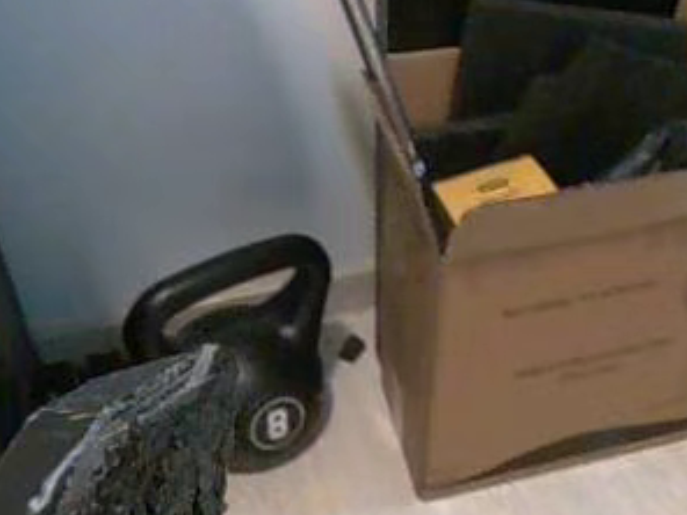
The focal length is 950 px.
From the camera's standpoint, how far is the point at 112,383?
0.290 feet

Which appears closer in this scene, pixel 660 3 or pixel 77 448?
pixel 77 448

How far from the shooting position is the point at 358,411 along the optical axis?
1.011 metres

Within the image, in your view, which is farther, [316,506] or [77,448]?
[316,506]

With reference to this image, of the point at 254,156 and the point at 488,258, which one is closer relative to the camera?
the point at 488,258

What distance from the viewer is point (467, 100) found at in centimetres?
81.5

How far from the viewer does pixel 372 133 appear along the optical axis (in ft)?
3.221

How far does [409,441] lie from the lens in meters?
0.932

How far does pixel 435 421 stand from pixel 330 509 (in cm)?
15.5

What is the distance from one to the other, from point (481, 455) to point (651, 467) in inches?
7.60

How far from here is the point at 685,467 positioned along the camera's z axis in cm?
95.2

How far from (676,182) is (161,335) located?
1.530ft

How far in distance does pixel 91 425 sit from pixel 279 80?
0.857 m

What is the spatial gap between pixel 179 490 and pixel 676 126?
2.537 feet

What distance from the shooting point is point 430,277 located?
760 mm

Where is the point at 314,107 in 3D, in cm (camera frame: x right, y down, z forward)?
(-2.6, -14.8, 94.6)

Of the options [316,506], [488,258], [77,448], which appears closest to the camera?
[77,448]

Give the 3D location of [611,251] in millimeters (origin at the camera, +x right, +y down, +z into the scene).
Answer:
(220, -5, 757)

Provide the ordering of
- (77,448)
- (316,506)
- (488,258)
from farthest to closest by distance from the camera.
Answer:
1. (316,506)
2. (488,258)
3. (77,448)

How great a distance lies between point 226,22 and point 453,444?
43.8 cm

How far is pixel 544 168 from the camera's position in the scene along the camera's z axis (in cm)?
80.7

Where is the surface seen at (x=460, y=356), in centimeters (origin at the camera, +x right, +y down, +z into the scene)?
(10.1, 8.4, 79.9)

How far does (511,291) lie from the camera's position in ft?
2.496
